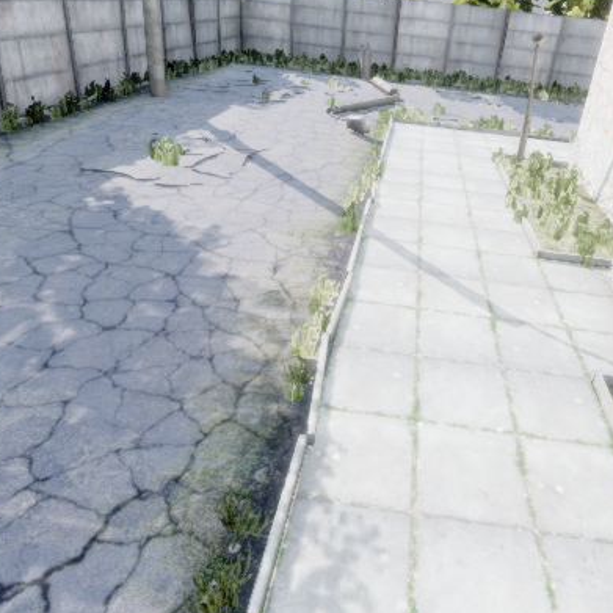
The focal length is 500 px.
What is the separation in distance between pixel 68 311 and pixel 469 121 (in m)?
14.6

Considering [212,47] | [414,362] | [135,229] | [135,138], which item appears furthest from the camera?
[212,47]

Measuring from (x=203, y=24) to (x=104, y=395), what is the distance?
72.4 feet

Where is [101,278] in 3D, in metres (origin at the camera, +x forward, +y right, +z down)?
(7.19, -2.68, -0.45)

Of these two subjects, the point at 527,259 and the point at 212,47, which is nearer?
the point at 527,259

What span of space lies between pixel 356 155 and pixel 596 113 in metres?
5.94

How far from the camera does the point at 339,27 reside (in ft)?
83.8

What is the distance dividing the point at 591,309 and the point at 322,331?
3928mm

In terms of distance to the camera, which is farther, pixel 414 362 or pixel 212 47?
pixel 212 47

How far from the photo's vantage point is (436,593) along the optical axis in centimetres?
382

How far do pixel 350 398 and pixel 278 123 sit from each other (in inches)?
451

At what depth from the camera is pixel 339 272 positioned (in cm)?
750

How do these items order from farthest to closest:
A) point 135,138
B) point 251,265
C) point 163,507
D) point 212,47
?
point 212,47, point 135,138, point 251,265, point 163,507

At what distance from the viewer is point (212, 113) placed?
15.2m

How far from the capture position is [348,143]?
43.6 ft

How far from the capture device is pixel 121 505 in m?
4.44

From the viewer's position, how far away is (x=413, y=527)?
4.22 meters

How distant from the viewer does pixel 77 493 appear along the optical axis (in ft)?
14.9

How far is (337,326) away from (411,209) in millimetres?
4238

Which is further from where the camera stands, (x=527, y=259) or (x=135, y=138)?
(x=135, y=138)

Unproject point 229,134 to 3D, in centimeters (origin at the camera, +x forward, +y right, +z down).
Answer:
(1310, -198, -461)

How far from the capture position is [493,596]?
3.78m

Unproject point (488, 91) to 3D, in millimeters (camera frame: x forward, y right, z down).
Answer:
(22027, 8773, -10391)
